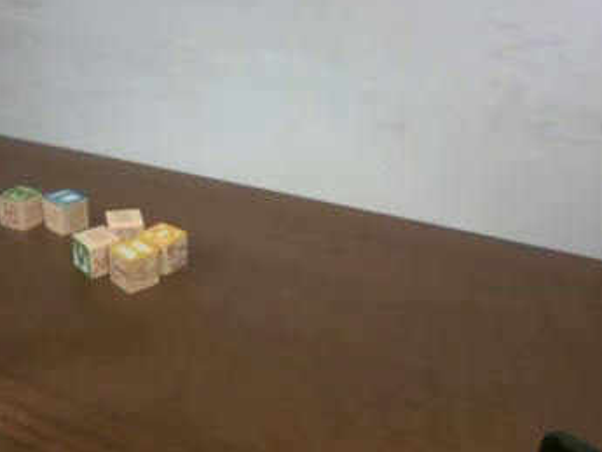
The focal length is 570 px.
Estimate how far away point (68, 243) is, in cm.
50.7
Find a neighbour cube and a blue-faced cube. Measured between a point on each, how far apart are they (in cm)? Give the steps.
Neighbour cube: pixel (93, 241), depth ≈ 45.5 cm
Blue-faced cube: pixel (65, 201), depth ≈ 51.5 cm
Difference in the image plane ≈ 5.7 cm
Depth difference = 51.5 − 45.5 = 6.0 cm
Distance = √(difference in the image plane² + depth difference²) = √(5.7² + 6.0²) = 8.3 cm
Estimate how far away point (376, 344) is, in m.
0.411
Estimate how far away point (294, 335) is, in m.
0.414
